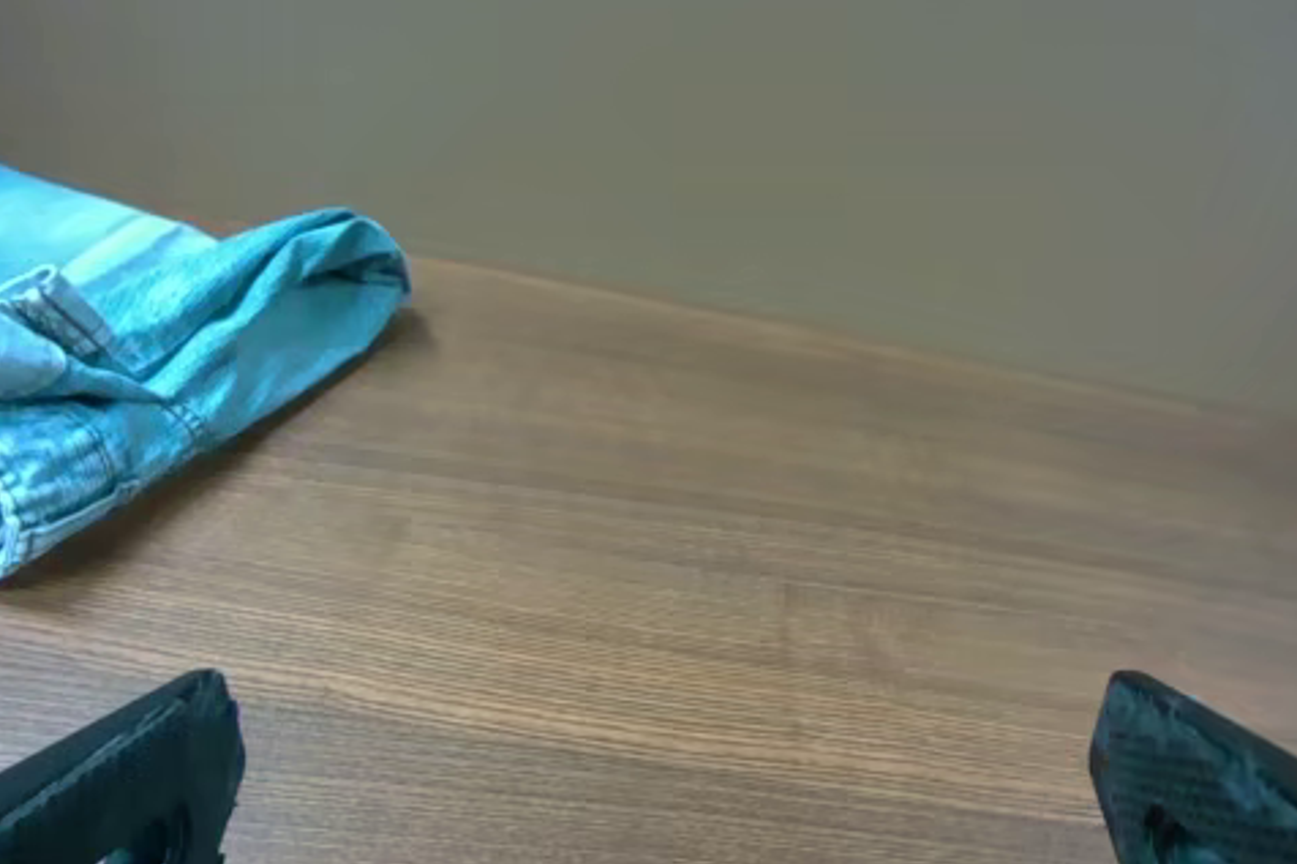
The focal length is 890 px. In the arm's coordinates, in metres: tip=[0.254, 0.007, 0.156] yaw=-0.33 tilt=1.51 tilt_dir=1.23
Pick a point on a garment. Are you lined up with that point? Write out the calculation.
Garment: at (53, 342)
Going straight down, the gripper lands: below the picture
Gap right in the picture ≈ -0.204 m
Gap up in the picture ≈ 0.212 m
Picture right, in the arm's axes = (cos(yaw), sin(yaw)) = (cos(-0.33), sin(-0.33)) = (0.946, -0.324)
Picture up, in the arm's axes = (-sin(yaw), cos(yaw)) = (0.324, 0.946)
Move = gap right * picture right + gap up * picture up = -0.204 * (0.946, -0.324) + 0.212 * (0.324, 0.946) = (-0.124, 0.267) m
Goal = tip + move = (0.254, 0.007) + (-0.124, 0.267) = (0.130, 0.274) m
Distance to move = sqrt((-0.124)^2 + 0.267^2) = 0.294 m
Lined up (within 0.02 m)? 0.294 >= 0.02, so no
